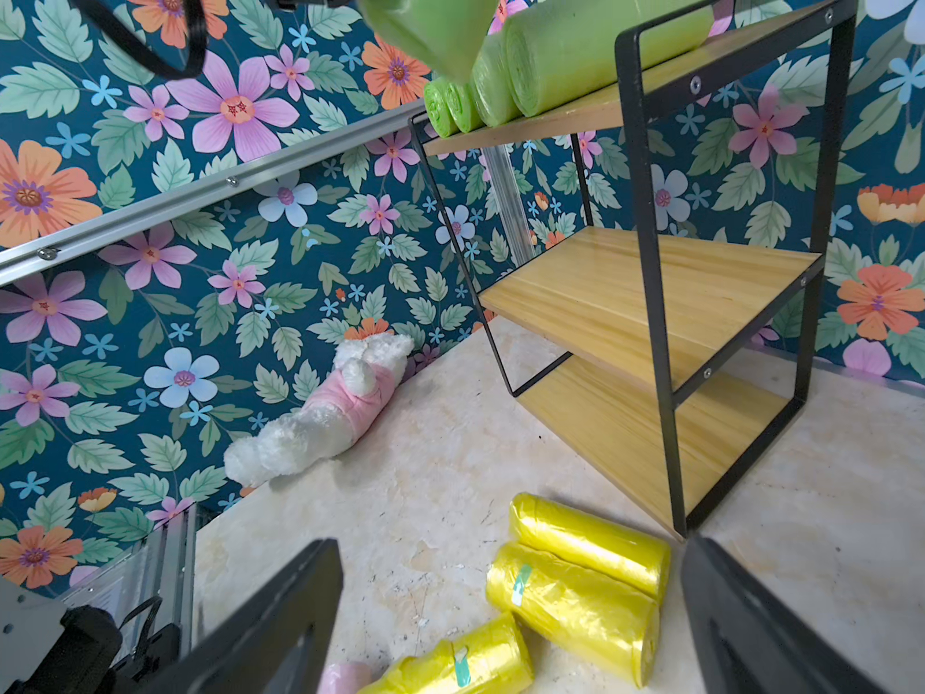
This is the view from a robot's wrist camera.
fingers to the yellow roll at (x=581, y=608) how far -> around 9.8 inches
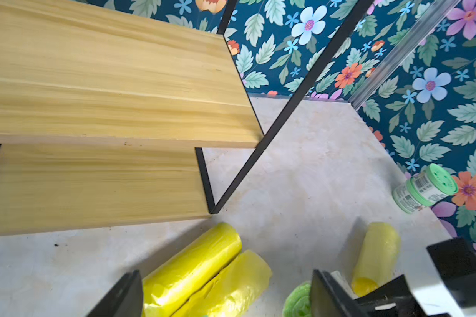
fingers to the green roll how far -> around 7.1 inches
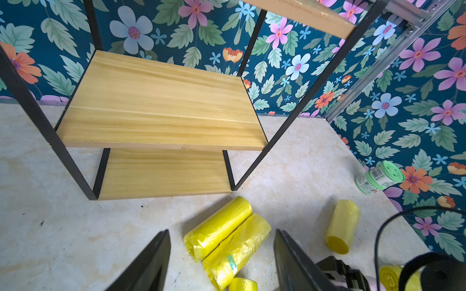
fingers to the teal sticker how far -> around 8.8 inches
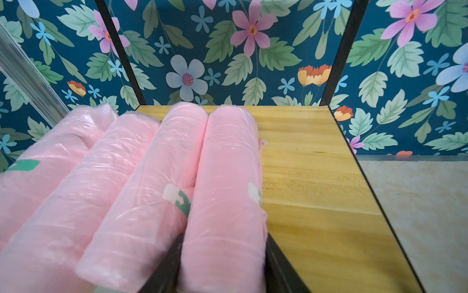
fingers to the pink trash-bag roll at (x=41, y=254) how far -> around 3.5 inches
